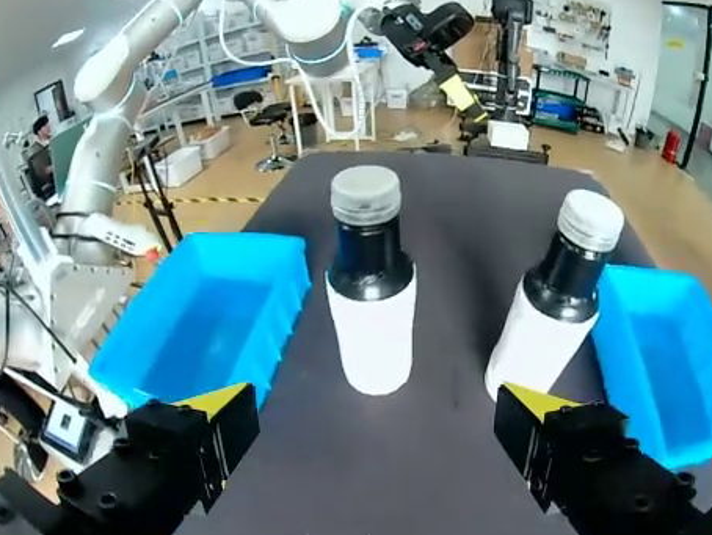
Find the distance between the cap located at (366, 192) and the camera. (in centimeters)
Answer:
Roughly 17.1 centimeters.
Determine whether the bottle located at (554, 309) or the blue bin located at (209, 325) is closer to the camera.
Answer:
I'd say the bottle.
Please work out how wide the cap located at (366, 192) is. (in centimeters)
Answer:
Close to 3.7 centimeters.
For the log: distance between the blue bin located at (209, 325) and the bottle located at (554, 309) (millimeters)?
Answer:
About 345 millimeters, straight-line.
